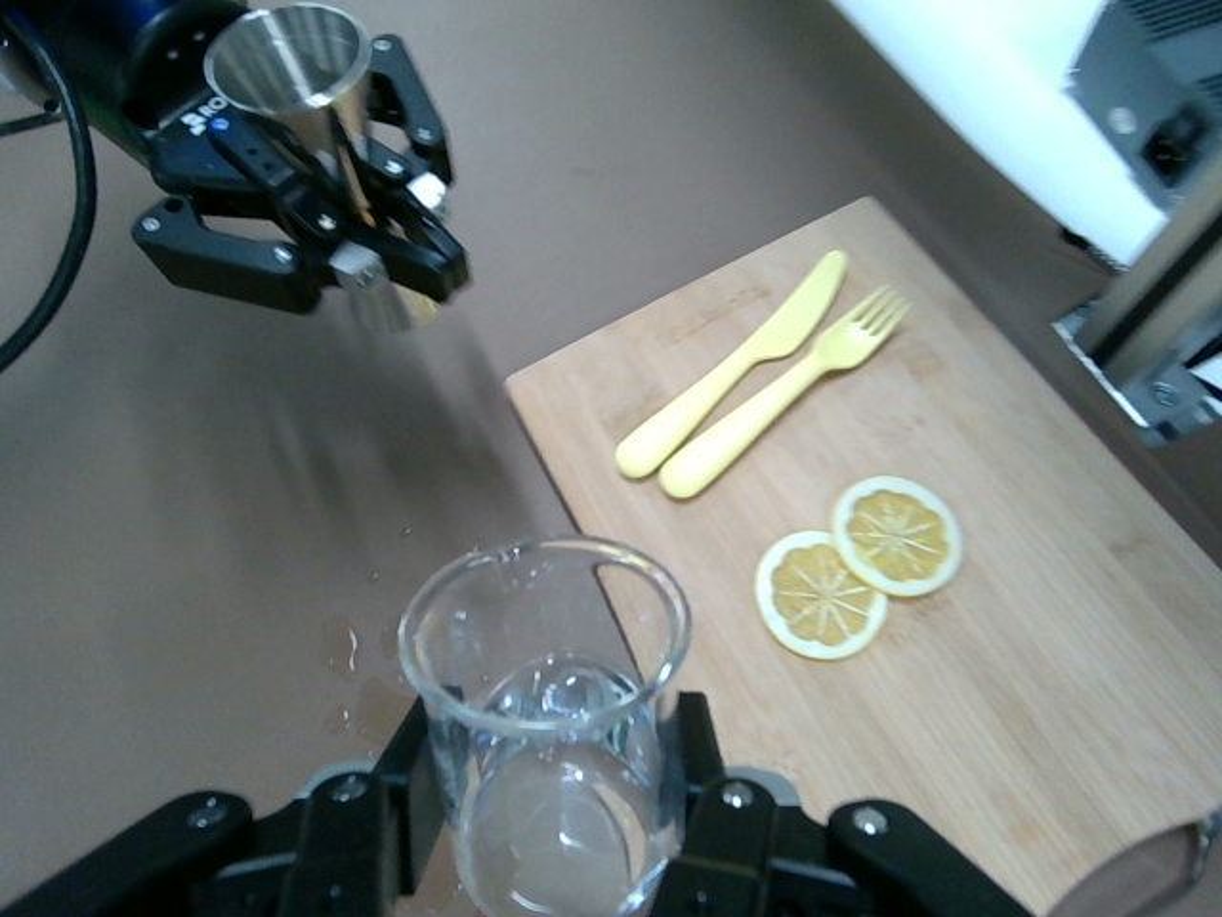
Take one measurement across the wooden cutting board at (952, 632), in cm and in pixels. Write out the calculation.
Real size ≈ 31.9 cm
Opposite edges: (722, 268), (1098, 862)
Size in the image = √((1098 − 722)² + (862 − 268)²) = 703 px
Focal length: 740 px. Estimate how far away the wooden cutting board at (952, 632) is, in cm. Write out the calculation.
Distance from the camera = focal length × real size ÷ size in the image = 740 × 31.9 ÷ 703 = 33.6 cm
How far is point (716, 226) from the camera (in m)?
0.444
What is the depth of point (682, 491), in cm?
35.6
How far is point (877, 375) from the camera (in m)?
0.375
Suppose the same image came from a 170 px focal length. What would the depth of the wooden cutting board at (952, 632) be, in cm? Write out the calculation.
Distance from the camera = focal length × real size ÷ size in the image = 170 × 31.9 ÷ 703 = 7.7 cm
